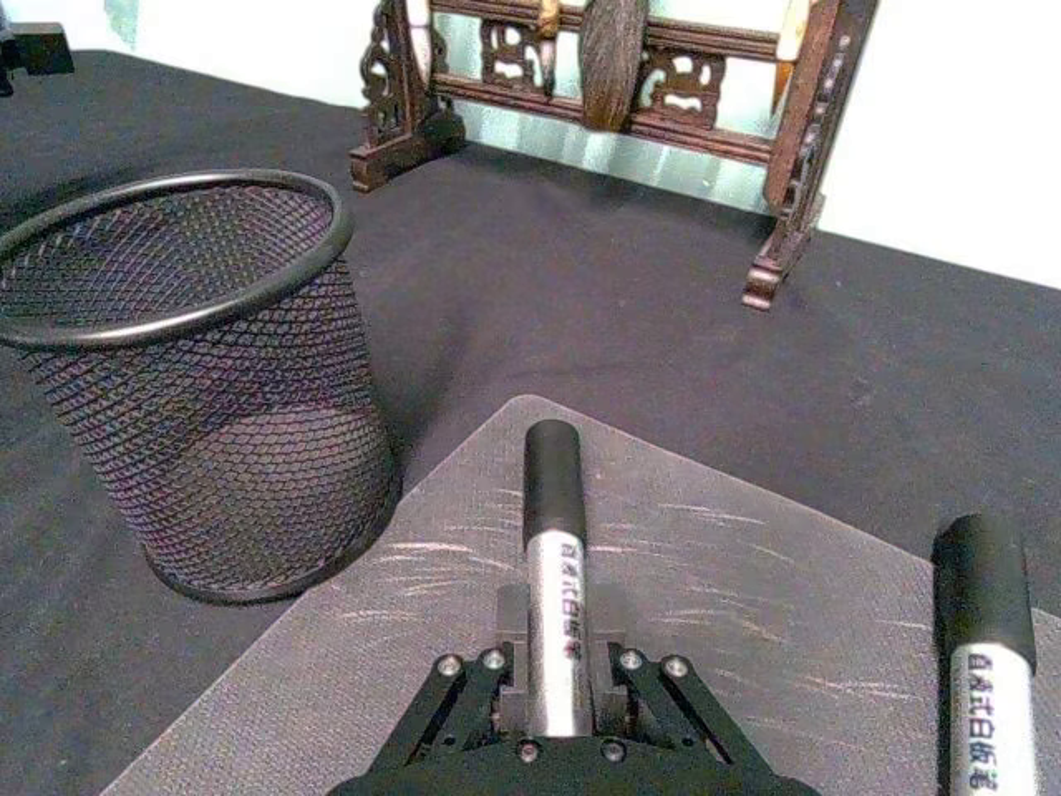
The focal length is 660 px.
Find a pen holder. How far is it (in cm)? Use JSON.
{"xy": [184, 390], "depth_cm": 14.0}
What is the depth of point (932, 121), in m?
0.32
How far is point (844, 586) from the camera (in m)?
0.19
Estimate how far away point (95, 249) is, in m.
0.18
